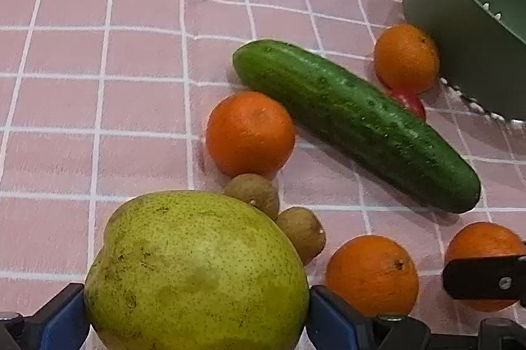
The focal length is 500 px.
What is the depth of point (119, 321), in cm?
12.4
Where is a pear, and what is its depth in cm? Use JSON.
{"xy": [197, 291], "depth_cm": 11.9}
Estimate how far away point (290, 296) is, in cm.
12.8
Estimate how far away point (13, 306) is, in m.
0.197
